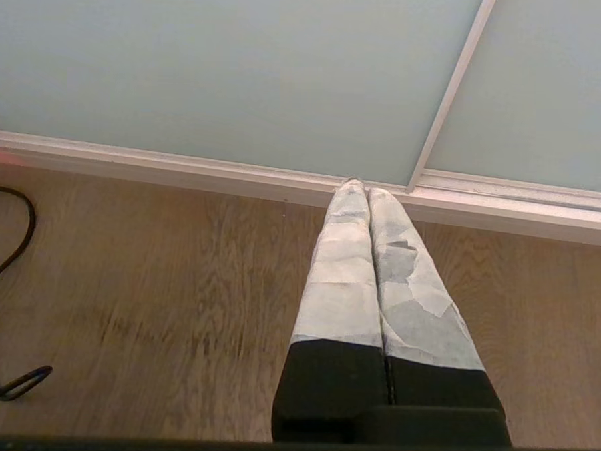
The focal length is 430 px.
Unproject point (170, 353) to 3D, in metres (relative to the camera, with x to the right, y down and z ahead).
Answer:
(-0.210, 0.207, 0.704)

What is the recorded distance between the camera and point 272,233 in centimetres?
79.3

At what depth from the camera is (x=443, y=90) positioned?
525 millimetres

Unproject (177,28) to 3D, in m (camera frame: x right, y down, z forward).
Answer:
(-0.147, -0.235, 0.516)

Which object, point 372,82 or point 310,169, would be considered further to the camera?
point 310,169

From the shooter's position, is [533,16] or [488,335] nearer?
[533,16]

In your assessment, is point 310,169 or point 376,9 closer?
point 376,9

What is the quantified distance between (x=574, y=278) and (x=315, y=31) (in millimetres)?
644

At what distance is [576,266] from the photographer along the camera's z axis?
2.514ft

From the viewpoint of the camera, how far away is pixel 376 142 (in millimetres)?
647

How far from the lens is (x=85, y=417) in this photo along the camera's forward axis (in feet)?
2.18

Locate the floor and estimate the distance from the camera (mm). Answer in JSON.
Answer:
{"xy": [163, 301], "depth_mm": 741}

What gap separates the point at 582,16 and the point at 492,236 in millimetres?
454

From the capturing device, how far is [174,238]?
0.79 meters

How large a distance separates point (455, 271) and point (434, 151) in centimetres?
24.3

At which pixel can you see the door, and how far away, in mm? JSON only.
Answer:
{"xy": [190, 61], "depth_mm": 562}

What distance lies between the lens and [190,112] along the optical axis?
65.9cm

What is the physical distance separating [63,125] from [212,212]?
289 millimetres

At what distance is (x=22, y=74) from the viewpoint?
645 mm
